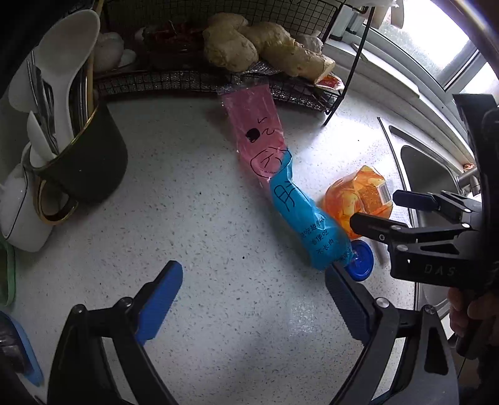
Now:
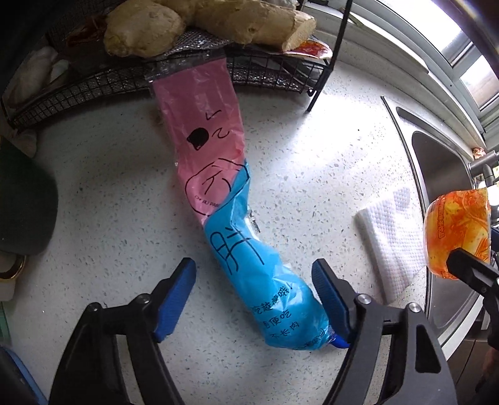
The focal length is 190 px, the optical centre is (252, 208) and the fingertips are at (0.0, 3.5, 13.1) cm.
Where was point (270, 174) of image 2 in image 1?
[301, 161]
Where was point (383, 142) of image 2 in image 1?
[376, 150]
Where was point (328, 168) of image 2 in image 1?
[337, 162]
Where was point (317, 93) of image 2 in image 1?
[331, 113]
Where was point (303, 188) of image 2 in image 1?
[322, 172]
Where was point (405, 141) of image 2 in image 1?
[394, 151]
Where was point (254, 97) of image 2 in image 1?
[290, 111]
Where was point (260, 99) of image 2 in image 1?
[294, 113]
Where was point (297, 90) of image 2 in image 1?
[319, 110]
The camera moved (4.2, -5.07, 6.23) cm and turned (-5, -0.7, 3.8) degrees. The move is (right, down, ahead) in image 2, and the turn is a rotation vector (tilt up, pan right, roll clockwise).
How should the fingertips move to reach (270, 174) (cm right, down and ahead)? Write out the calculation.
Same point in image 1: (301, 161)
Lens distortion: too large to triangulate
Depth ≈ 14.1 cm
Right of the camera = (x − centre x) × depth / focal length = (270 − 252) × 14.1 / 190 = 1.3 cm
Down from the camera = (y − centre y) × depth / focal length = (174 − 208) × 14.1 / 190 = -2.5 cm
Offset = (right, down, depth) − fingertips = (1.3, -2.5, 14.1) − (0.0, 3.5, 13.1) = (1.3, -6.0, 1.0) cm
If I closed now, would that point be between the fingertips? no
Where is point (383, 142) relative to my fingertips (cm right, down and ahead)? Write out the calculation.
Same point in image 1: (376, 150)
Lens distortion: too large to triangulate
Depth ≈ 17.6 cm
Right of the camera ≈ 15.5 cm
Down from the camera ≈ -7.8 cm
Offset = (right, down, depth) − fingertips = (15.5, -7.8, 17.6) − (0.0, 3.5, 13.1) = (15.5, -11.3, 4.5) cm
If I closed now, would that point be between the fingertips? no
